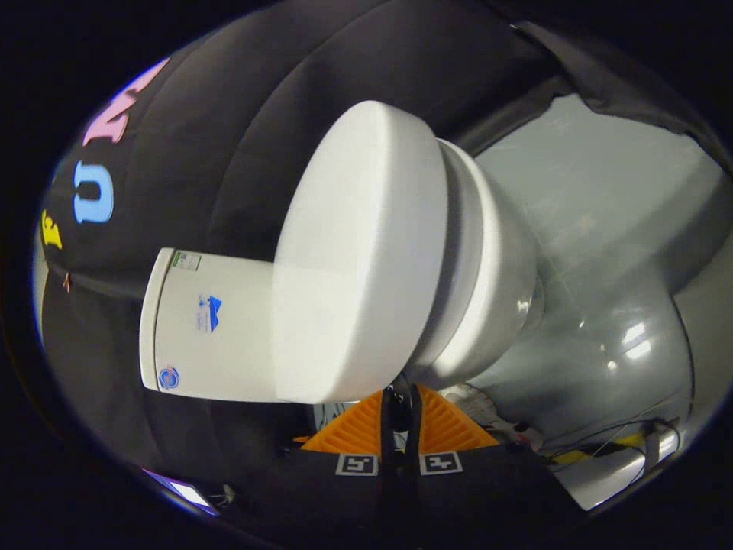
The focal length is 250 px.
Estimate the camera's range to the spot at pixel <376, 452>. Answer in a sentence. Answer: The distance between the camera and the spot at pixel <376, 452> comes out to 2.7 inches.
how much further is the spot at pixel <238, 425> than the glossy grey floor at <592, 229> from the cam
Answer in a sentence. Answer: Along the viewing axis, the spot at pixel <238, 425> lies beyond the glossy grey floor at <592, 229> by 27.2 inches.
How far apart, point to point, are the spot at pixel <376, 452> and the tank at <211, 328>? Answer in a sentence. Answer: A straight line from the spot at pixel <376, 452> to the tank at <211, 328> would be 17.0 inches long.
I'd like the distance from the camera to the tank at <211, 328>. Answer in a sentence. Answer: From the lens, the tank at <211, 328> is about 15.2 inches away.
